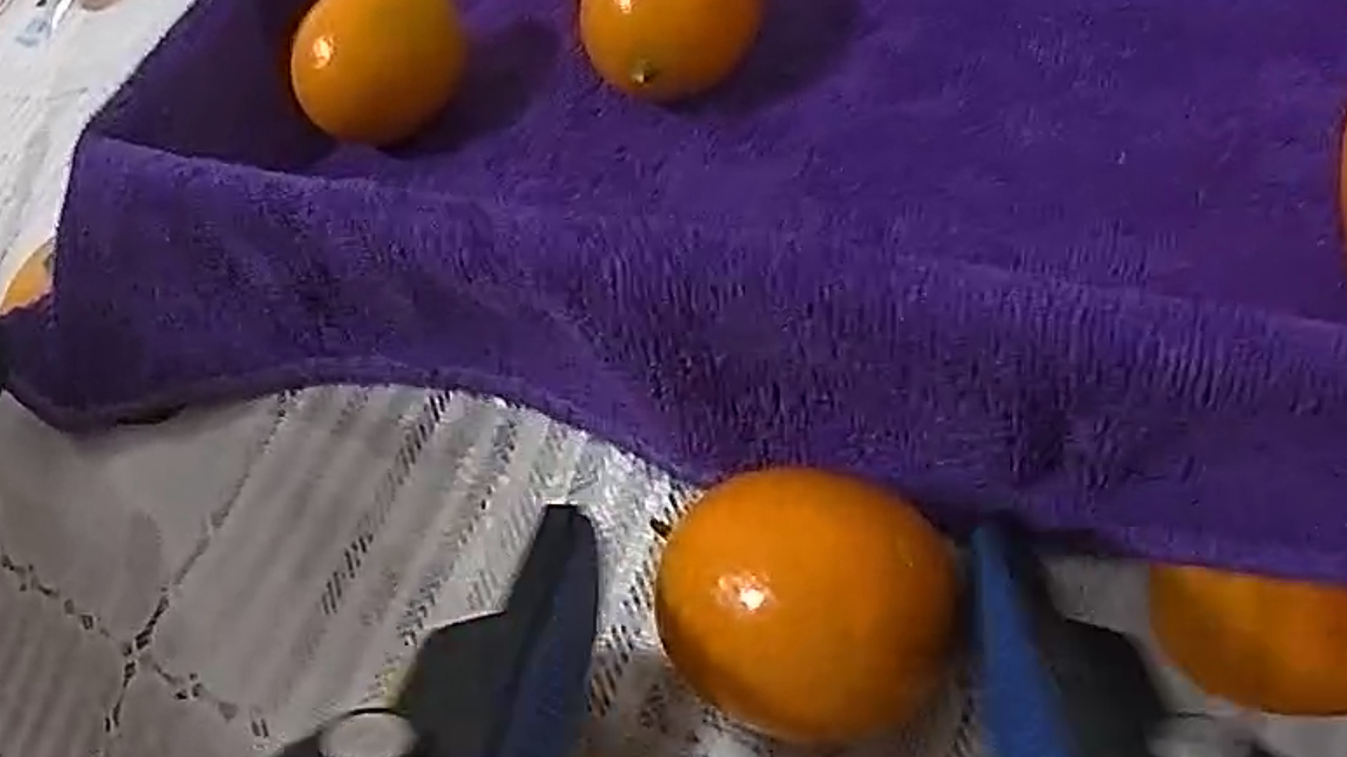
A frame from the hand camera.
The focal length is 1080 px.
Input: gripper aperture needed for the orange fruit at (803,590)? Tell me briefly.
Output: Best guess: 3.3 centimeters.
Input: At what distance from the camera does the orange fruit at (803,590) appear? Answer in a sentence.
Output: The depth is 10.5 centimeters.
